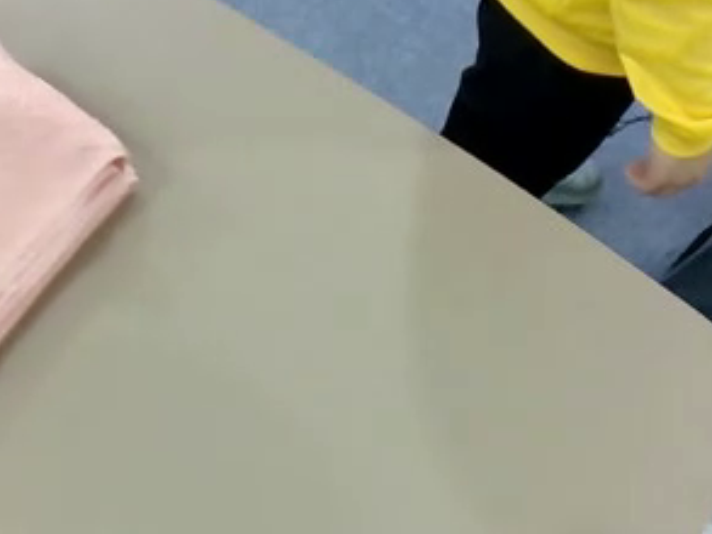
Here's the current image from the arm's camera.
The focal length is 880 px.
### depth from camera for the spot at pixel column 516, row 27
96.3 cm.

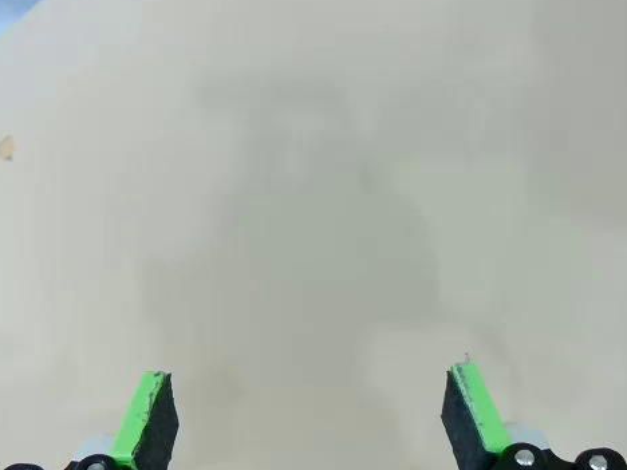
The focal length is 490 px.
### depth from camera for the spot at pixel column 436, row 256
25.1 cm.

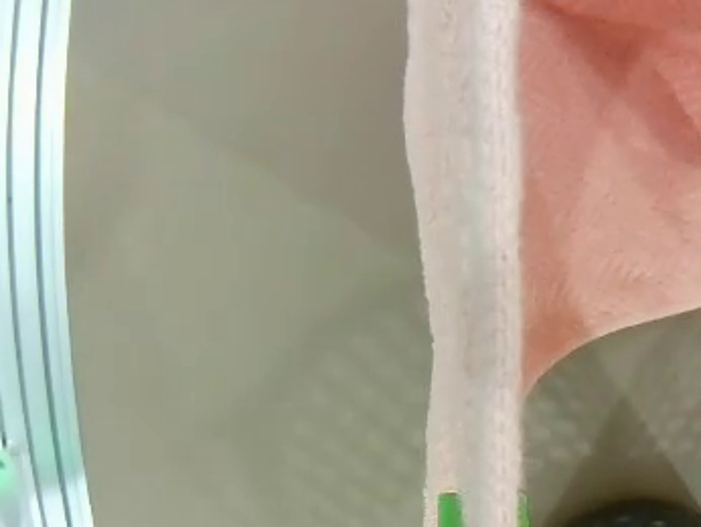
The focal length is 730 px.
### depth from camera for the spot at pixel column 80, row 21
47.5 cm.

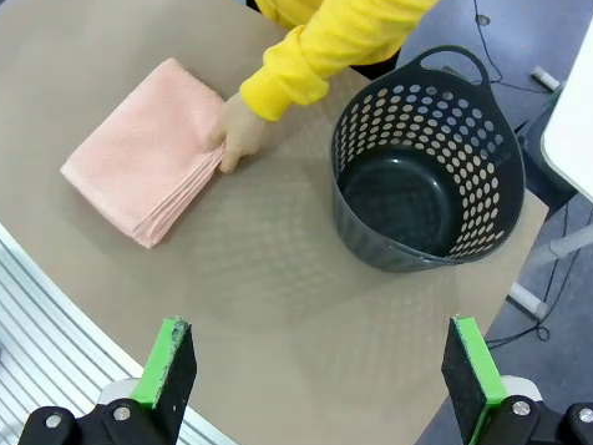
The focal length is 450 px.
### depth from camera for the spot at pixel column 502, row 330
151.9 cm.

